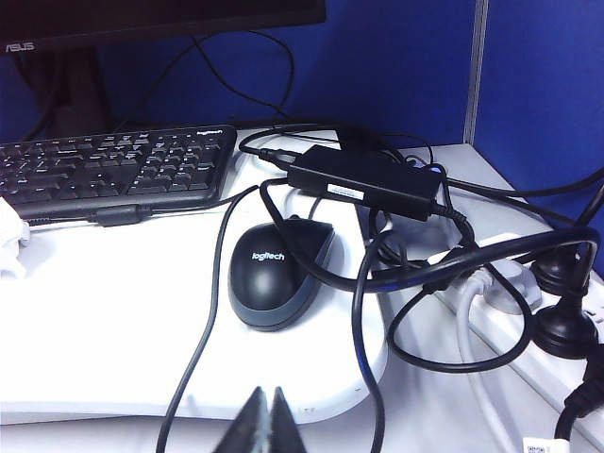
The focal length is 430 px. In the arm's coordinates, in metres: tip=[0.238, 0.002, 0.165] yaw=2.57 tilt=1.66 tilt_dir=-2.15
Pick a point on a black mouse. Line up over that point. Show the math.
Black mouse: at (277, 274)
Where the gripper would land: below the image
Gap right in the image ≈ -0.017 m
Gap up in the image ≈ 0.137 m
Image right, in the arm's axes = (cos(yaw), sin(yaw)) = (cos(2.57), sin(2.57)) = (-0.841, 0.541)
Image up, in the arm's axes = (-sin(yaw), cos(yaw)) = (-0.541, -0.841)
Move = gap right · image right + gap up · image up = -0.017 · (-0.841, 0.541) + 0.137 · (-0.541, -0.841) = (-0.060, -0.124) m
New position = tip + move = (0.238, 0.002) + (-0.060, -0.124) = (0.178, -0.122) m
Distance to move = √((-0.060)² + (-0.124)²) = 0.138 m
Already lined up (within 0.02 m)? 0.138 ≥ 0.02, so no
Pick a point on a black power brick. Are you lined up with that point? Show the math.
Black power brick: at (363, 178)
Where the gripper would land: below the image
Gap right in the image ≈ 0.046 m
Gap up in the image ≈ 0.276 m
Image right, in the arm's axes = (cos(yaw), sin(yaw)) = (cos(2.57), sin(2.57)) = (-0.841, 0.541)
Image up, in the arm's axes = (-sin(yaw), cos(yaw)) = (-0.541, -0.841)
Move = gap right · image right + gap up · image up = 0.046 · (-0.841, 0.541) + 0.276 · (-0.541, -0.841) = (-0.188, -0.207) m
New position = tip + move = (0.238, 0.002) + (-0.188, -0.207) = (0.050, -0.205) m
Distance to move = √((-0.188)² + (-0.207)²) = 0.280 m
Lined up (within 0.02 m)? 0.280 ≥ 0.02, so no
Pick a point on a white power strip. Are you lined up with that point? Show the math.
White power strip: at (559, 372)
Where the gripper would land: below the image
Gap right in the image ≈ 0.137 m
Gap up in the image ≈ 0.116 m
Image right, in the arm's axes = (cos(yaw), sin(yaw)) = (cos(2.57), sin(2.57)) = (-0.841, 0.541)
Image up, in the arm's axes = (-sin(yaw), cos(yaw)) = (-0.541, -0.841)
Move = gap right · image right + gap up · image up = 0.137 · (-0.841, 0.541) + 0.116 · (-0.541, -0.841) = (-0.178, -0.023) m
New position = tip + move = (0.238, 0.002) + (-0.178, -0.023) = (0.060, -0.021) m
Distance to move = √((-0.178)² + (-0.023)²) = 0.179 m
Lined up (within 0.02 m)? 0.179 ≥ 0.02, so no
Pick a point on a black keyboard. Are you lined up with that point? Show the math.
Black keyboard: at (113, 165)
Where the gripper would land: below the image
Gap right in the image ≈ -0.197 m
Gap up in the image ≈ 0.340 m
Image right, in the arm's axes = (cos(yaw), sin(yaw)) = (cos(2.57), sin(2.57)) = (-0.841, 0.541)
Image up, in the arm's axes = (-sin(yaw), cos(yaw)) = (-0.541, -0.841)
Move = gap right · image right + gap up · image up = -0.197 · (-0.841, 0.541) + 0.340 · (-0.541, -0.841) = (-0.018, -0.393) m
New position = tip + move = (0.238, 0.002) + (-0.018, -0.393) = (0.220, -0.391) m
Distance to move = √((-0.018)² + (-0.393)²) = 0.393 m
Lined up (within 0.02 m)? 0.393 ≥ 0.02, so no
